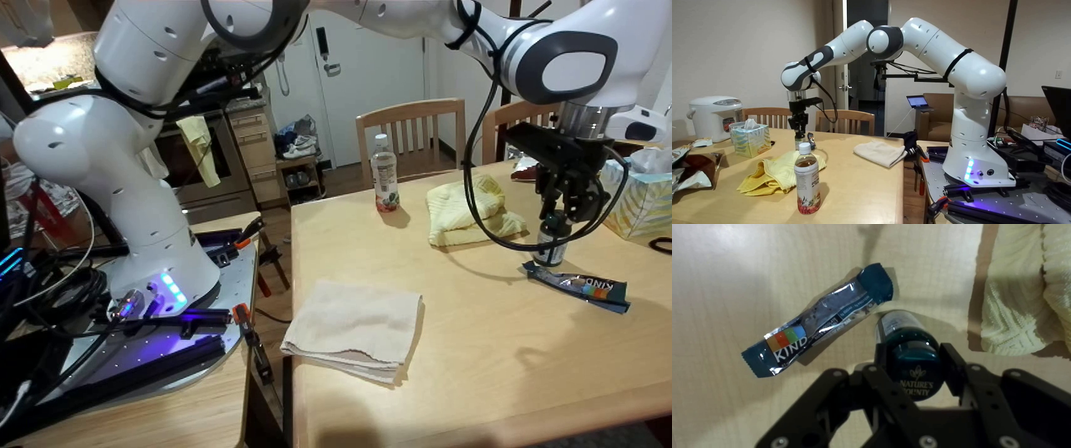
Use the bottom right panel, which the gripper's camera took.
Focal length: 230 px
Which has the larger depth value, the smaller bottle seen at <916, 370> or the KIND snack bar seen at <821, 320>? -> The KIND snack bar is the farther one.
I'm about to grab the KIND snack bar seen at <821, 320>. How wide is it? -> Roughly 3.6 centimetres.
